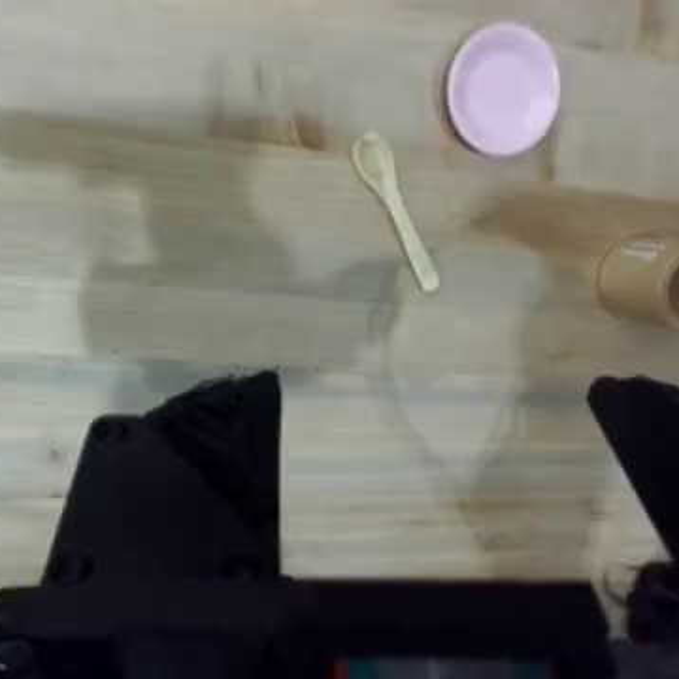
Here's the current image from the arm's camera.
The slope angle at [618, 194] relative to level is 0°.
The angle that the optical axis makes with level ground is 67°.
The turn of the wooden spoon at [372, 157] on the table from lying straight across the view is 59°.
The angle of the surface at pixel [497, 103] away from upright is 87°.
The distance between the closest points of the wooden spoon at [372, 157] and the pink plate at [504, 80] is 4 centimetres.
